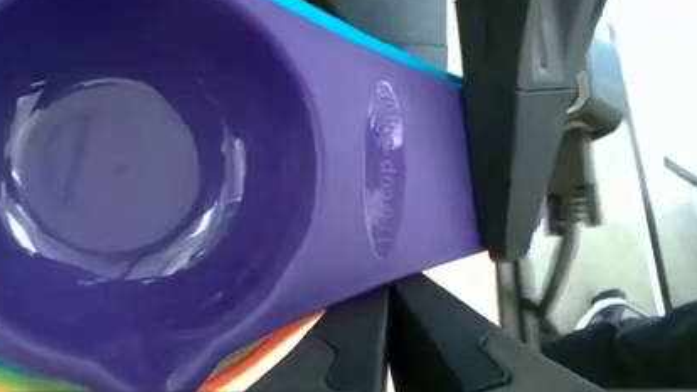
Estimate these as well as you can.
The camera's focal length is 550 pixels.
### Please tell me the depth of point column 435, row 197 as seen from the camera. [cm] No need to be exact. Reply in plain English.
The estimated depth of point column 435, row 197 from the camera is 11 centimeters.

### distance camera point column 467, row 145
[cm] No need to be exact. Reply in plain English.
Relative to the camera, point column 467, row 145 sits at a depth of 12 centimeters.

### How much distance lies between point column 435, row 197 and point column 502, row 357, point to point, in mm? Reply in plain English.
From point column 435, row 197 to point column 502, row 357 it is 48 millimeters.

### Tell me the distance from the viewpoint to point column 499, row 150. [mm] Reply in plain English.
Along the camera's viewing axis, point column 499, row 150 is 114 millimeters out.

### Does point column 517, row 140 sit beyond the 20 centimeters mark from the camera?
Nope

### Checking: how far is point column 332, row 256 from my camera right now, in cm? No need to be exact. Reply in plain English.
From the viewpoint of this photo, point column 332, row 256 is 10 centimeters away.

